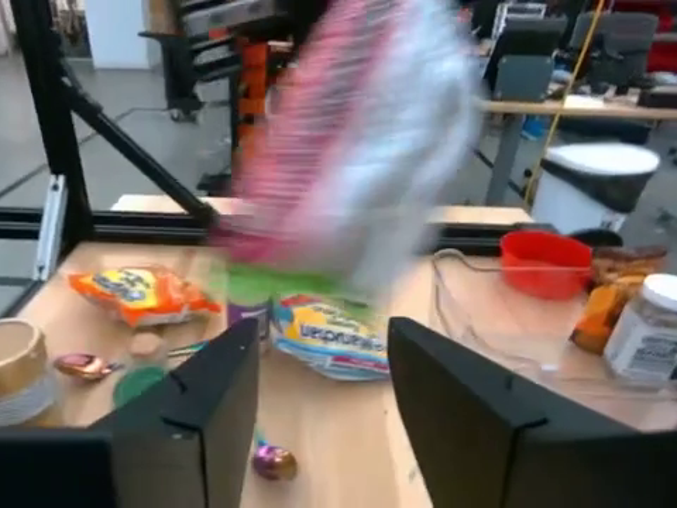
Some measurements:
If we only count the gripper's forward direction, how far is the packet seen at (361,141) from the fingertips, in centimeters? approx. 3 centimeters
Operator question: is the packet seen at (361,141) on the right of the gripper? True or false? true
